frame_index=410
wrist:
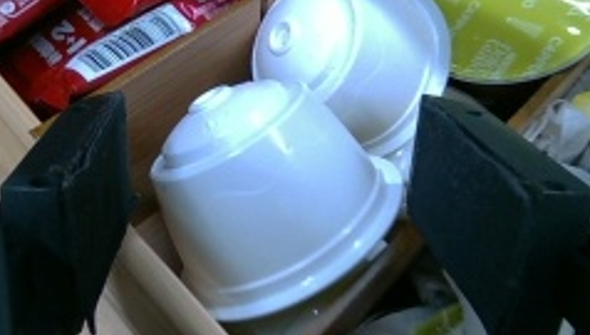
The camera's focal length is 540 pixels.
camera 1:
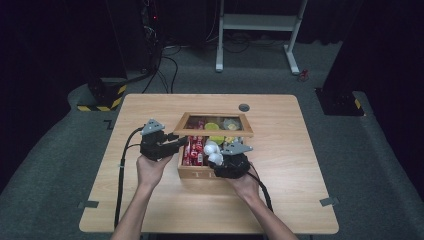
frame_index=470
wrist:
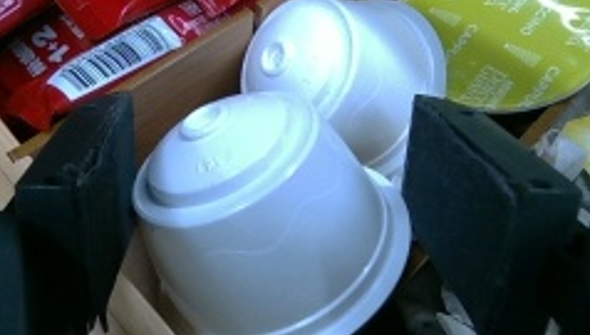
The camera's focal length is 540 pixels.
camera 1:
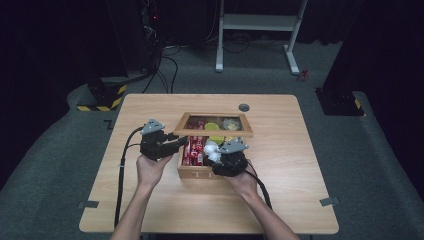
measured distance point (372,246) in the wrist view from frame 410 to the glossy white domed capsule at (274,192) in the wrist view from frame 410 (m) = 0.021
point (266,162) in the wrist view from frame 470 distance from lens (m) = 0.079
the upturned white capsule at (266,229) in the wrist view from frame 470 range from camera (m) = 0.078
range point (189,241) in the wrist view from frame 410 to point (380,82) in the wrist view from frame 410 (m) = 0.064
